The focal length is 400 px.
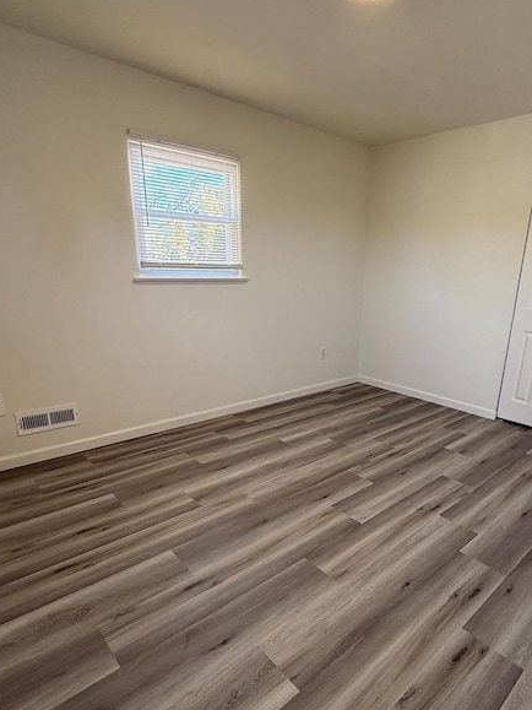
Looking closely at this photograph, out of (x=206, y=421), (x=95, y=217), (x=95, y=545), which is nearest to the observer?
(x=95, y=545)

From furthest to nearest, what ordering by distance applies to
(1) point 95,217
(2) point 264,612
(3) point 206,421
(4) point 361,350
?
1. (4) point 361,350
2. (3) point 206,421
3. (1) point 95,217
4. (2) point 264,612

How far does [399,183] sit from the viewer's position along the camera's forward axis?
4.25m

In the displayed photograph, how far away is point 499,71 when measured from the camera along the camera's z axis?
2.57 m

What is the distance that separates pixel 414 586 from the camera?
1.60m

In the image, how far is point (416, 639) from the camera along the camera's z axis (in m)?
1.35

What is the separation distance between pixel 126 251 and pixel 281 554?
2308 millimetres

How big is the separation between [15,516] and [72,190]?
1996 millimetres

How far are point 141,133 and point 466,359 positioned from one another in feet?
10.7

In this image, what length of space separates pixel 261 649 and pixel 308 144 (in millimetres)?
3999

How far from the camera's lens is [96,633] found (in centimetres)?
149

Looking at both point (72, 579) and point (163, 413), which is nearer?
point (72, 579)

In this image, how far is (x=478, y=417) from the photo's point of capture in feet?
11.9

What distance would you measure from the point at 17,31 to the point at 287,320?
2.56 meters

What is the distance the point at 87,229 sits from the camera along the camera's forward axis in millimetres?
2942

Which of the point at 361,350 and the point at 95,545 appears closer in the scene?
the point at 95,545

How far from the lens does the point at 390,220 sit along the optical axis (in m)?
4.38

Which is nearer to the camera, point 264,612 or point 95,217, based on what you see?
point 264,612

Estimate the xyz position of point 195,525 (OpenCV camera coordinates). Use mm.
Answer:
(-362, 922, 2120)

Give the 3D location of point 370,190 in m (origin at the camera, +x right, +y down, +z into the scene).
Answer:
(1.19, -1.76, 4.54)

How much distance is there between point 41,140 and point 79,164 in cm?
21

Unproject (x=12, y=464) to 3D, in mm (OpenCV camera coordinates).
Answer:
(-1633, 747, 2821)

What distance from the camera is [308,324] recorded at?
14.0 ft
